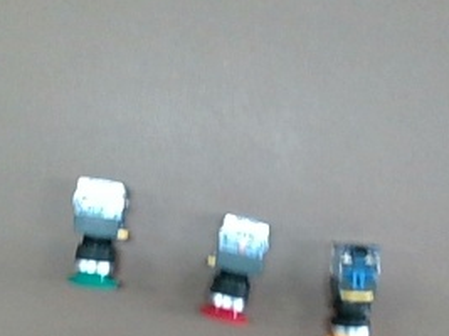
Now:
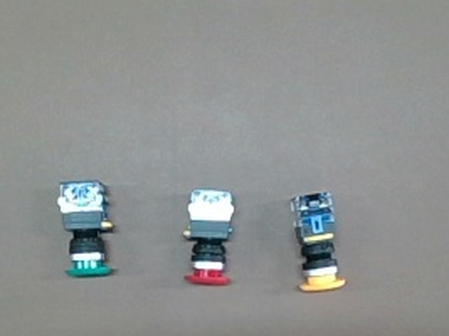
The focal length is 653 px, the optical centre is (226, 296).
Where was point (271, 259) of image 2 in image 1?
[298, 304]
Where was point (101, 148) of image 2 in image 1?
[132, 145]
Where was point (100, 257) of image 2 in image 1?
[108, 269]
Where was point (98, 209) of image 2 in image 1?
[116, 216]
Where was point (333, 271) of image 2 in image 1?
[365, 334]
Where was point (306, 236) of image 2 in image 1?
[344, 289]
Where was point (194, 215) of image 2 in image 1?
[223, 243]
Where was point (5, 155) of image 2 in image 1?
[21, 131]
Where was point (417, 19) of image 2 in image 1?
out of view
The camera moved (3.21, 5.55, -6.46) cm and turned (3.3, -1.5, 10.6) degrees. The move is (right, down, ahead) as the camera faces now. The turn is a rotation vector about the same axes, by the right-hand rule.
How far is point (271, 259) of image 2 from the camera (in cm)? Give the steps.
In image 1: (298, 304)
Lens distortion: small
Without the rotation = (298, 304) rotated by (-3.3, 1.5, -10.6) degrees = (319, 327)
Disparity in y = 327 - 259 = 68 px
Pixels from centre = 327 - 296 = 31 px
Depth = (focal length * move down - pixels from centre * move ahead) / disparity = (653 * 5.55 - 31 * (-6.46)) / 68 = (3624.15 - (-200.26)) / 68 = 3824.41 / 68 = 56.2 cm
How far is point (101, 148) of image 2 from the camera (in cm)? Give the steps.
In image 1: (132, 145)
Lens distortion: small
Without the rotation = (132, 145) rotated by (-3.3, 1.5, -10.6) degrees = (128, 202)
Disparity in y = 202 - 148 = 54 px
Pixels from centre = 202 - 296 = -94 px
Depth = (focal length * move down - pixels from centre * move ahead) / disparity = (653 * 5.55 - (-94) * (-6.46)) / 54 = (3624.15 - 607.24) / 54 = 3016.91 / 54 = 55.9 cm
